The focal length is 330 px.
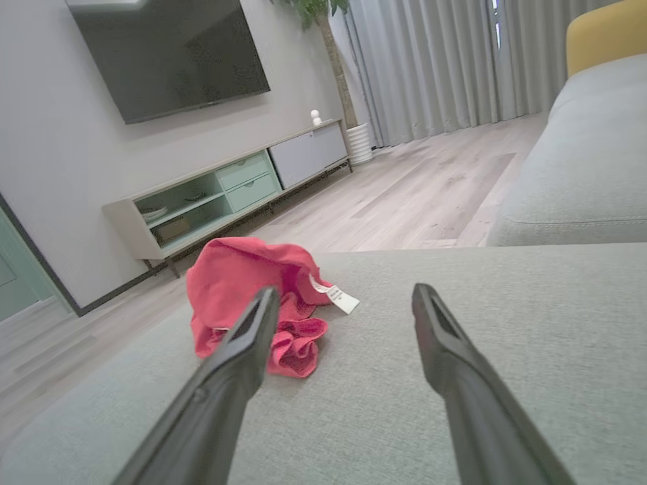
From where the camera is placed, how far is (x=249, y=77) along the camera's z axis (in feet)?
8.624

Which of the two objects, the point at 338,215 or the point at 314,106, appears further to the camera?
the point at 314,106

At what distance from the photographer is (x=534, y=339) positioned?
0.740 ft

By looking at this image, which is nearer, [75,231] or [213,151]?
[75,231]

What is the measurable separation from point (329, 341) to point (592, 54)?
8.736 feet

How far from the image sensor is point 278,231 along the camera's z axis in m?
2.142

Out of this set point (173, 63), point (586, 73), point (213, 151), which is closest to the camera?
point (586, 73)

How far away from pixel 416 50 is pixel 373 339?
147.14 inches

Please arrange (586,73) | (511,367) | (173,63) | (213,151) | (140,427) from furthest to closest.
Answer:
(213,151) > (173,63) > (586,73) > (140,427) > (511,367)

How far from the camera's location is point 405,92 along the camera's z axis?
3564 millimetres

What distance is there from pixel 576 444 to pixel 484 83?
11.882 feet

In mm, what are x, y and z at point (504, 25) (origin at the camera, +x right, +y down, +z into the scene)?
(1537, -1850, 2840)

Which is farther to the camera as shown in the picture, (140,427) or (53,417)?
(53,417)

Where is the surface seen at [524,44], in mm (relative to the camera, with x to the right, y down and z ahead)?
(1703, -1678, 2811)

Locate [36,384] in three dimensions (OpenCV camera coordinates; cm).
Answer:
(-116.7, 57.8, 132.7)

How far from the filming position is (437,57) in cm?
326.0

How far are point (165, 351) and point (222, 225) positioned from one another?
1.799 meters

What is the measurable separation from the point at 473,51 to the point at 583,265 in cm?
346.4

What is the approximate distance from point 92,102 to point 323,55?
2.173 metres

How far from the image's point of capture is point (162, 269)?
2227 mm

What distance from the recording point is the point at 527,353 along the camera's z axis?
0.215 meters

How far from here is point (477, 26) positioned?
116.76 inches

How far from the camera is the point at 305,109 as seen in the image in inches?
124.83
